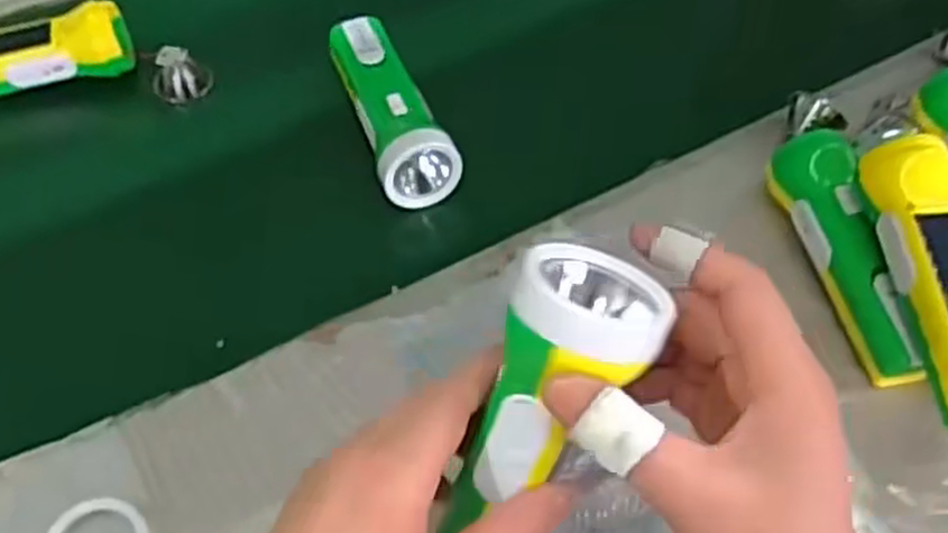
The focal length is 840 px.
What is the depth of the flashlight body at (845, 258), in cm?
50.2
